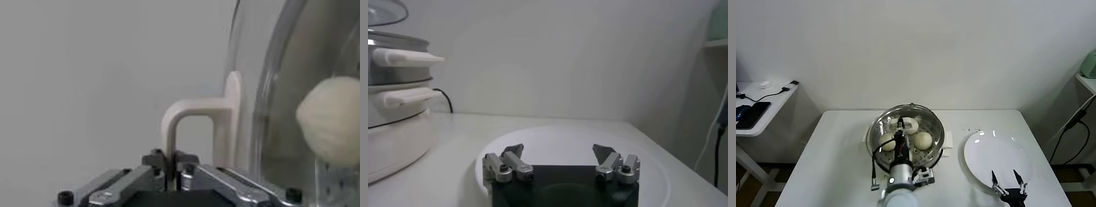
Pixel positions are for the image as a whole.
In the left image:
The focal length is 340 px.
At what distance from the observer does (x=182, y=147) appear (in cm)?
59.9

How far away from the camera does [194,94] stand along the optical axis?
1.894 ft

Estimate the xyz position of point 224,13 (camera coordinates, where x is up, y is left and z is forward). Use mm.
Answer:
(145, -70, 548)

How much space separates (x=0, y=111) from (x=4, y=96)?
0.03 meters

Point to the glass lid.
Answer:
[304,39]

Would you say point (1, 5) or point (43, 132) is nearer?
point (1, 5)

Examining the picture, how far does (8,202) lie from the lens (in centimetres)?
60.5

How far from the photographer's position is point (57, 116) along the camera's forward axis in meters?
0.57

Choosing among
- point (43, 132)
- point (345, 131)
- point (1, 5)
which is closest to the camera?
point (345, 131)

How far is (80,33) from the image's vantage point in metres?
0.54

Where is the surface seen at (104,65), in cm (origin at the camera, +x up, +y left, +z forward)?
(6.3, 12.6, 55.7)

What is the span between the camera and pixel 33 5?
20.82 inches

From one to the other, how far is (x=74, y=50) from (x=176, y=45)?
0.548 feet

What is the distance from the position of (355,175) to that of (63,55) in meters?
0.44

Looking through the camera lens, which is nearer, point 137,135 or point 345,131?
point 345,131

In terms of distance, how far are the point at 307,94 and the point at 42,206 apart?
1.630ft

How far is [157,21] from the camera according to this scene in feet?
1.79

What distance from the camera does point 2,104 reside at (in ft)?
1.85
